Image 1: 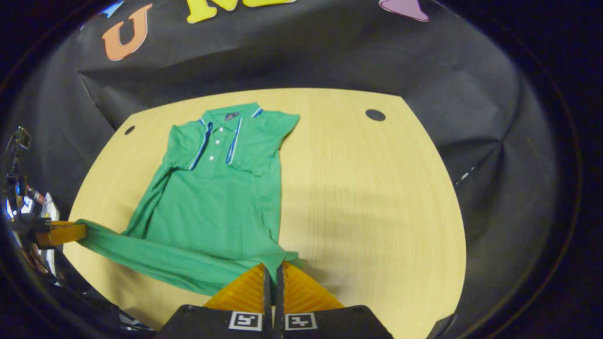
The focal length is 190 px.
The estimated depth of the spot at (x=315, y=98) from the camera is 50.4 cm.
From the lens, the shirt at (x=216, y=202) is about 28.0 cm away.
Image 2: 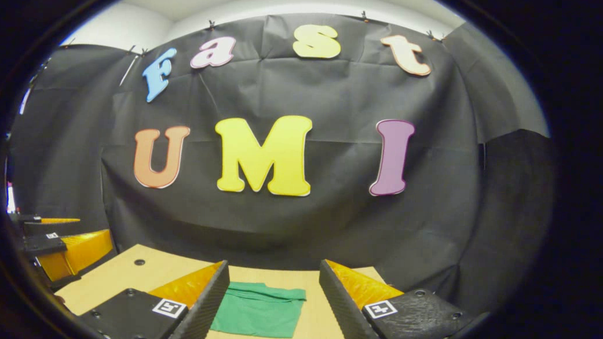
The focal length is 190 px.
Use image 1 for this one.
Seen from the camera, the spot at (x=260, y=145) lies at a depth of 36.7 cm.
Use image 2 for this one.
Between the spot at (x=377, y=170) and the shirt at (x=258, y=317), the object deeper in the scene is the spot at (x=377, y=170).
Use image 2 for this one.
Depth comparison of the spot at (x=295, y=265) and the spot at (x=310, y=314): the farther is the spot at (x=295, y=265).
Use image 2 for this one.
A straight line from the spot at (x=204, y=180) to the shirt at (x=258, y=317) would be 58.4 cm long.
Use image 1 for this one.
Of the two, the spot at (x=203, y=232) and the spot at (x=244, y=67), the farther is the spot at (x=244, y=67).
